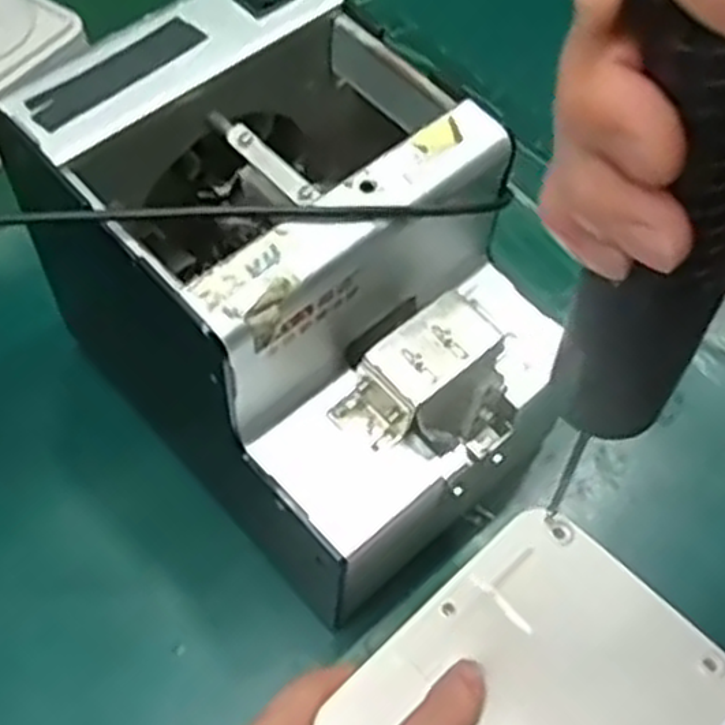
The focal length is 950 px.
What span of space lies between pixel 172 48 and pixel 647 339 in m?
0.19

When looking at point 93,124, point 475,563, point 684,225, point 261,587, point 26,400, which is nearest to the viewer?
point 684,225

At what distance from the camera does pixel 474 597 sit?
1.090 ft

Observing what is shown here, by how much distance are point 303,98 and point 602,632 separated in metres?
0.23

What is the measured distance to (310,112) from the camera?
0.37 meters

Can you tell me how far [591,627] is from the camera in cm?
32.8

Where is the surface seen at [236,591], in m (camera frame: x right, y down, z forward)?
(-0.050, 0.092, 0.380)

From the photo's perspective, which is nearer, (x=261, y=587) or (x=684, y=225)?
(x=684, y=225)

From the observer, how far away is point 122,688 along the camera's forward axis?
35.9cm

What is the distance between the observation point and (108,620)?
1.226 feet

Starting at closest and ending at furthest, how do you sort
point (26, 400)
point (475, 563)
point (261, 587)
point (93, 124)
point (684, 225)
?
1. point (684, 225)
2. point (93, 124)
3. point (475, 563)
4. point (261, 587)
5. point (26, 400)

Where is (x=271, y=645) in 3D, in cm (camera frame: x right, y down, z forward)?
(-3.6, 11.1, 37.0)

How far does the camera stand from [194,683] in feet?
1.19

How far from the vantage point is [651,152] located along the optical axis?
188 mm

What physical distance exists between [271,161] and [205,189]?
2.11 inches

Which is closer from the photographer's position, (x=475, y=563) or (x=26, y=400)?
(x=475, y=563)

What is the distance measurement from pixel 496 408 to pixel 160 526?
152 mm

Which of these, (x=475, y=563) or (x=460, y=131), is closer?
(x=460, y=131)

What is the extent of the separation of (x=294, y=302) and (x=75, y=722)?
0.19 metres

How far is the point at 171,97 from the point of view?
31.8 centimetres

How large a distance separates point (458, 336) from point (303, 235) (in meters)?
0.07

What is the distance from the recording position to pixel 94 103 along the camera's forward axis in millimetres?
310

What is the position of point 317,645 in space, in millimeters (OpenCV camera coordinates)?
(-18, 111, 371)
